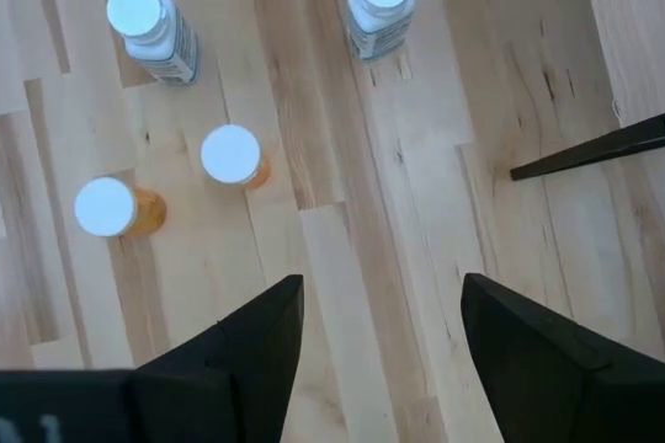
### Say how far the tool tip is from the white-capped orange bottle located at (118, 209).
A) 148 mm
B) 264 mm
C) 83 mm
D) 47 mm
B

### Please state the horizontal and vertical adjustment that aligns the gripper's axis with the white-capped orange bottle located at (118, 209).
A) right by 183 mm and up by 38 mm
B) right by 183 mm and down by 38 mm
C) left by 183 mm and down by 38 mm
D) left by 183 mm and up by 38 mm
C

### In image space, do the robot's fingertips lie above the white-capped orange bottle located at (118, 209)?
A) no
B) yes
A

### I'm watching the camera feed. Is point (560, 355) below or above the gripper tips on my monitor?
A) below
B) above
A

